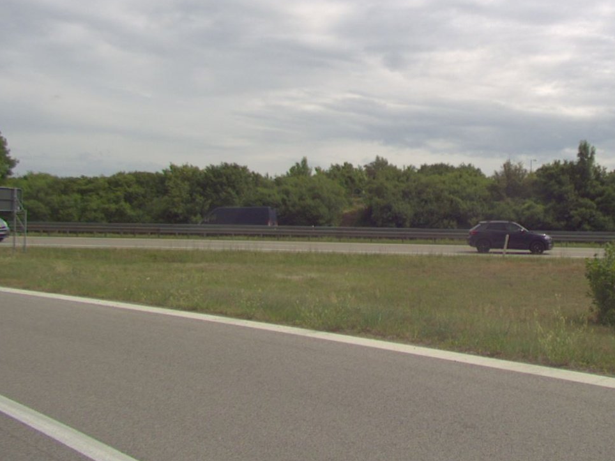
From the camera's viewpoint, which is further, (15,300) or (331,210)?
(331,210)

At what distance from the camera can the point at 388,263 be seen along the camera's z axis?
1007 inches

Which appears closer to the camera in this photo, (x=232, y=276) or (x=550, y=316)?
(x=550, y=316)

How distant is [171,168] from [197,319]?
6100 centimetres

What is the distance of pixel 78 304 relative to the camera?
1194cm

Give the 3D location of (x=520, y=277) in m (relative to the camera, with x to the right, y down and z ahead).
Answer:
(7.72, 1.67, 22.37)

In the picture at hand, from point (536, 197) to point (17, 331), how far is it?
5476 centimetres

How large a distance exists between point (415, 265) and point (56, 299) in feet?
48.5

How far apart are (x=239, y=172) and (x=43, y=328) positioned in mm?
59184

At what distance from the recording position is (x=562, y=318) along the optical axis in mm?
14528

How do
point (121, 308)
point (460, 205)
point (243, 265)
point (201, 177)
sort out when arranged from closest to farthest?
1. point (121, 308)
2. point (243, 265)
3. point (460, 205)
4. point (201, 177)

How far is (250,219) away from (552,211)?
26752mm

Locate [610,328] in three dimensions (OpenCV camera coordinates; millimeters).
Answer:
(6497, 2067, 12973)

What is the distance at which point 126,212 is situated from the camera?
64550 millimetres

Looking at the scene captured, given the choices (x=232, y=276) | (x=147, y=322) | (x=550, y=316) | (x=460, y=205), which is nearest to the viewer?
(x=147, y=322)

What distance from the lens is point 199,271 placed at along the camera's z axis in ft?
76.7

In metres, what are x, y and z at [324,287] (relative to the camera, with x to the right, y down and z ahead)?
(0.52, 1.57, 18.22)

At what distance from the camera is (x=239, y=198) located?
214 feet

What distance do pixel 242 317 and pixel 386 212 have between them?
50.8 m

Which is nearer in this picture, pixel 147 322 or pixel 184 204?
pixel 147 322

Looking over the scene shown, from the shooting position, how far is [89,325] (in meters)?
9.62

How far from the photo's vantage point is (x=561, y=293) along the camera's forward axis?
1927 centimetres

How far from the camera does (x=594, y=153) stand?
187 ft
